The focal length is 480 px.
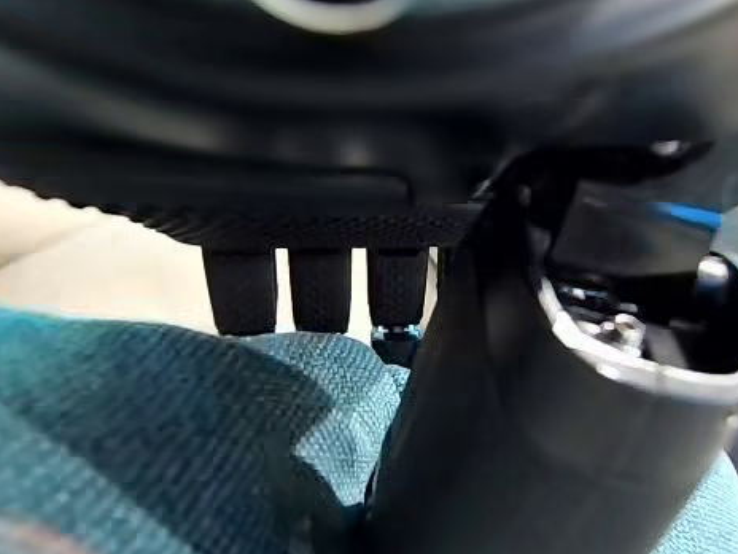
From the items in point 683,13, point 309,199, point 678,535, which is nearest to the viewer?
point 683,13

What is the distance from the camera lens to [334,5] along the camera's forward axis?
4.5 cm

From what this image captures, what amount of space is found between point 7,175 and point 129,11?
29 mm

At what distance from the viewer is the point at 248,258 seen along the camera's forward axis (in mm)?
119

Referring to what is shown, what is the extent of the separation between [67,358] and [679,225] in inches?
3.73

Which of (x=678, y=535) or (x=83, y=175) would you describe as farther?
(x=678, y=535)

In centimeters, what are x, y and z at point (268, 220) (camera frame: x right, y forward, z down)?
(-1.6, 8.0, -0.9)

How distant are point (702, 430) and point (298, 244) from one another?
0.066 m

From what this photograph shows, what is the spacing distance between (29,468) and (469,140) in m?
0.069

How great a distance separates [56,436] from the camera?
69 millimetres

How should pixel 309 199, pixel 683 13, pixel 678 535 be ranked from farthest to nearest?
pixel 678 535 → pixel 309 199 → pixel 683 13

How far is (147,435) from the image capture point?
0.258ft

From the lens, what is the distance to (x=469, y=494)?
6.5 centimetres

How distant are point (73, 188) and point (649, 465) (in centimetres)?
7.7

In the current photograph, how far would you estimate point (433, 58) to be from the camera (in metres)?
0.047

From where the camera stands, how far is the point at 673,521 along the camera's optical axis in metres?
0.060

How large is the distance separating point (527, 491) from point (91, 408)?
6.6cm

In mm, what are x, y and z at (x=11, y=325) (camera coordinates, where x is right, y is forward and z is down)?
(-62, 86, 9)

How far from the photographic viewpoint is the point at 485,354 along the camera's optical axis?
63mm

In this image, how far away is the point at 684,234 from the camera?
6.0cm

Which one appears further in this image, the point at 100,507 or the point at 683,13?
the point at 100,507

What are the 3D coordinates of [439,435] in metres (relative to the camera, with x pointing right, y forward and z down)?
(0.010, 0.069, 0.023)
